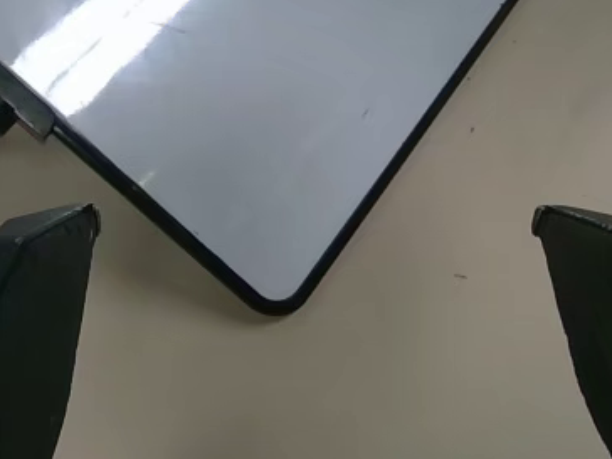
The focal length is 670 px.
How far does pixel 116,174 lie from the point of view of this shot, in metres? 0.176 metres.
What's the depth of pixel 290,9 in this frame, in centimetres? 20.7 centimetres.
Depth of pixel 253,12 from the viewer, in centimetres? 20.0 centimetres.
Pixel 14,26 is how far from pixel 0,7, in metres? 0.006 metres.
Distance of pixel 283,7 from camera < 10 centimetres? No.
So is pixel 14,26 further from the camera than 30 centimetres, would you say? No.
